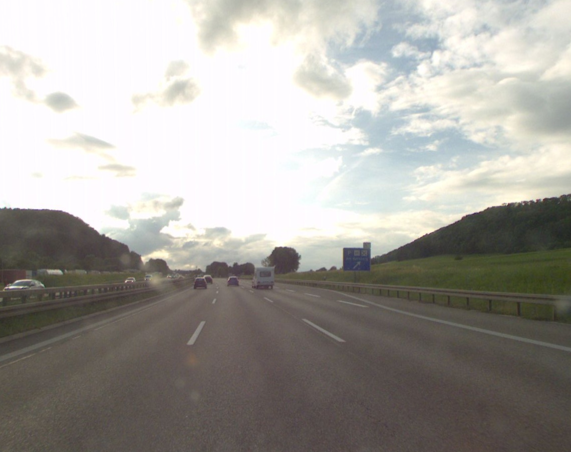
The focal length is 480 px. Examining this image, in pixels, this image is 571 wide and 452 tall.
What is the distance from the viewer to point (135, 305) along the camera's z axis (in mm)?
26696

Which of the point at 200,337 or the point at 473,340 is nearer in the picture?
the point at 473,340

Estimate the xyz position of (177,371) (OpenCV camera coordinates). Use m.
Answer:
(-1.79, 2.34, 7.62)

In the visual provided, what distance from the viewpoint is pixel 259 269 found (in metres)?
54.0

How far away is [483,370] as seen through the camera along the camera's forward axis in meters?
7.63

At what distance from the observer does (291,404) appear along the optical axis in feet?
18.3

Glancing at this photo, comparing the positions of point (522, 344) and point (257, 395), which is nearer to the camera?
point (257, 395)

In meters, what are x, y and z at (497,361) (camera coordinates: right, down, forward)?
(3.52, 2.27, 8.41)

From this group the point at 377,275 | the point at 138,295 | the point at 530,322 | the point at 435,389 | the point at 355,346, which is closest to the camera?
the point at 435,389

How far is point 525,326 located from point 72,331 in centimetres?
1282

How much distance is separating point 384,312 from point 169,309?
413 inches

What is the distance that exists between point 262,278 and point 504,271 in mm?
27927

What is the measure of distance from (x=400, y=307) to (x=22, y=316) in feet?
51.3

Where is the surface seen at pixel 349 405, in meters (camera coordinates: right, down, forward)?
(0.72, 2.08, 5.62)

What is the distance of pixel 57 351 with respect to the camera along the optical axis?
9.85 meters

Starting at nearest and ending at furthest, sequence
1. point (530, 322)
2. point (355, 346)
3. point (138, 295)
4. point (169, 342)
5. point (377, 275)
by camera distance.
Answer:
point (355, 346) → point (169, 342) → point (530, 322) → point (138, 295) → point (377, 275)

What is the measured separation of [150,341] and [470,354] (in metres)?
7.04

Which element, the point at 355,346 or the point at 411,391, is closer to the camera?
the point at 411,391

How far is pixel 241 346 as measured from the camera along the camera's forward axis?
1027 centimetres

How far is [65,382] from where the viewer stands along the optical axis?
22.3ft

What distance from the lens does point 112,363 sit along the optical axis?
8369mm

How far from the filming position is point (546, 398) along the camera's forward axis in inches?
234

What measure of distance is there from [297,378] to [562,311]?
509 inches
